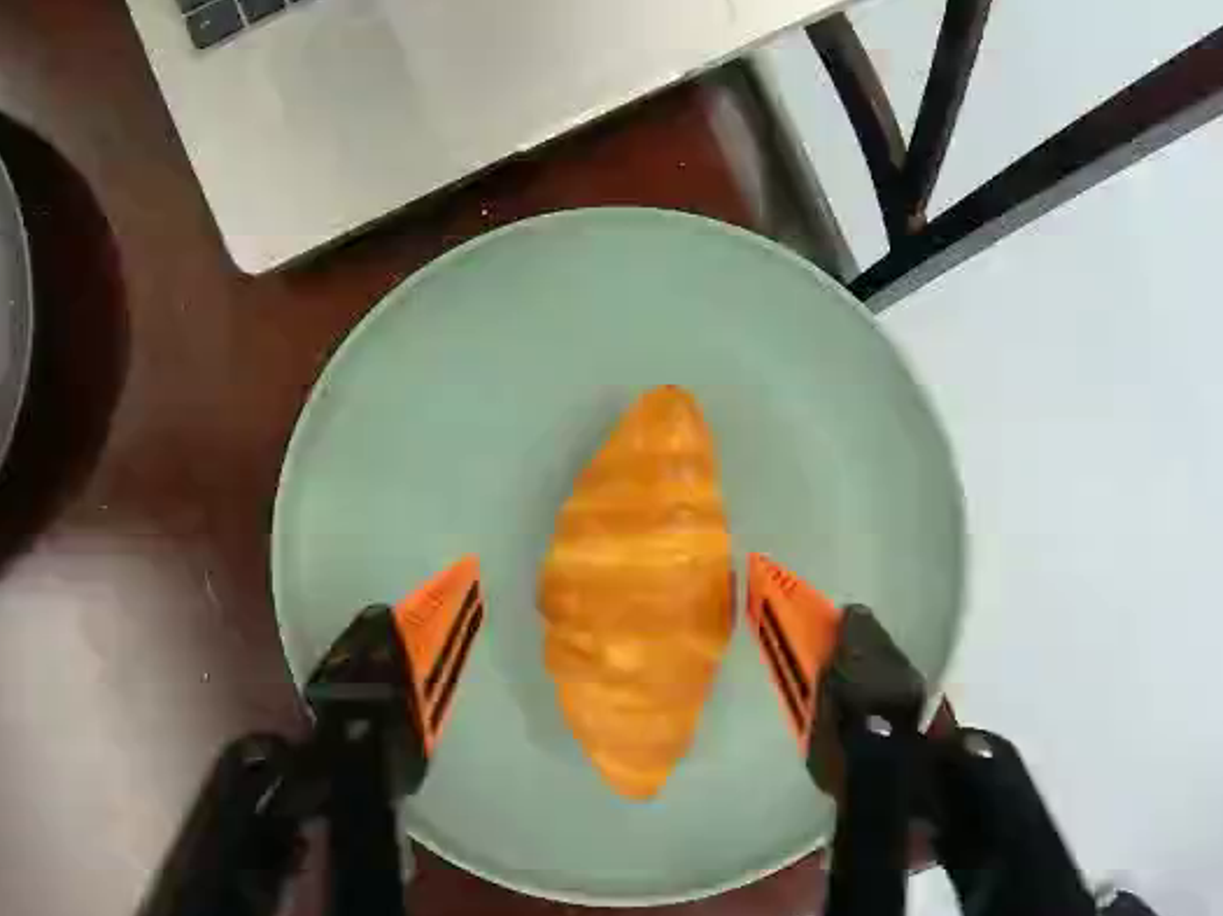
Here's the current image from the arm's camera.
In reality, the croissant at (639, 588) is 64 millimeters wide.
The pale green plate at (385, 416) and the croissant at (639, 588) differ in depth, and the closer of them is the croissant.
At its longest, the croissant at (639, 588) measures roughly 137 millimeters.
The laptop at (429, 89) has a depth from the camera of 210 millimeters.
